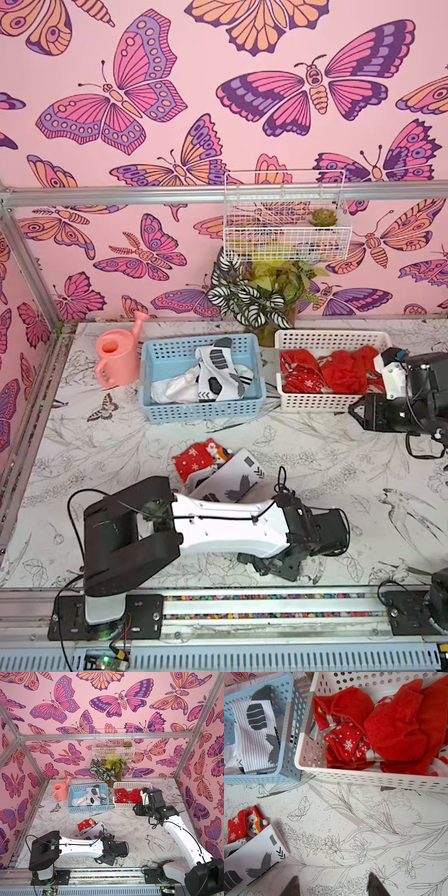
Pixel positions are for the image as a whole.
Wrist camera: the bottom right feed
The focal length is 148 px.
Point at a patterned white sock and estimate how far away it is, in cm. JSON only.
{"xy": [245, 867], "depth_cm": 33.5}
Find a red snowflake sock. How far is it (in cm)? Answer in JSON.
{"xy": [237, 826], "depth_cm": 37.1}
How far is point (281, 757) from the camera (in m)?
0.275
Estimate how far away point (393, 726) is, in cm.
21.1
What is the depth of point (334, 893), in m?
0.279
